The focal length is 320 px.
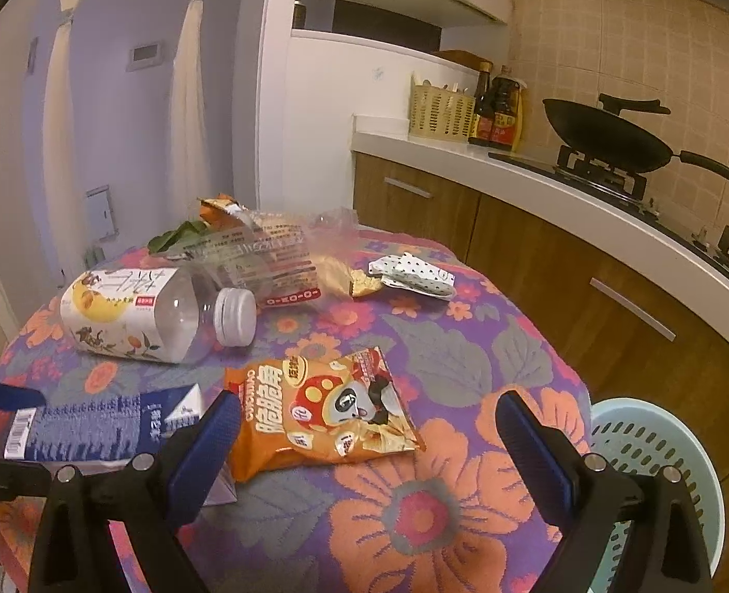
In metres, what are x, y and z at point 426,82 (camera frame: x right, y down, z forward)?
(0.159, -0.563, 0.690)

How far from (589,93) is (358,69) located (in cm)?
68.4

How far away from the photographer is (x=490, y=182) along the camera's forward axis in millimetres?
444

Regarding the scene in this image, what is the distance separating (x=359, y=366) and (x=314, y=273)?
0.271 ft

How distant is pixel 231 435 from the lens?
9.9cm

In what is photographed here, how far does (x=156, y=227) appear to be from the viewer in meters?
1.775

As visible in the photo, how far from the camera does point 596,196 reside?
0.380 metres

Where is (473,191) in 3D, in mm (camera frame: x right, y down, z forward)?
(180, -176, 488)

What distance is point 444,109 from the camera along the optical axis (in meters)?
0.709

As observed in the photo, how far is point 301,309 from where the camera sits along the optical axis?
0.270 m

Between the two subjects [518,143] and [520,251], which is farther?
[518,143]

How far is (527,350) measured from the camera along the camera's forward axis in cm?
23.4

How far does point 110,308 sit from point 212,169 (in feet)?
2.851

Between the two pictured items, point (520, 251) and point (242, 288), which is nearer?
point (242, 288)

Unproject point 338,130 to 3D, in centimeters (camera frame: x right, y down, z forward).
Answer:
(-6.5, -40.0, 69.6)

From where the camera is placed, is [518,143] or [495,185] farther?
[518,143]

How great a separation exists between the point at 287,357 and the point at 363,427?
0.291 ft

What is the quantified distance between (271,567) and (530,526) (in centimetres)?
13.1

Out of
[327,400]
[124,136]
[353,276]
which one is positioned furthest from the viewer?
[124,136]

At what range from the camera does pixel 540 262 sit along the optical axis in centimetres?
41.5

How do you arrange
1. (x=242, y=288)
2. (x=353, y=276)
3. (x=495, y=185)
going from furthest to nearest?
1. (x=495, y=185)
2. (x=353, y=276)
3. (x=242, y=288)

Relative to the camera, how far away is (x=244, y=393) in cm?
15.8

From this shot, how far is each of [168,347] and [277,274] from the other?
0.095 metres
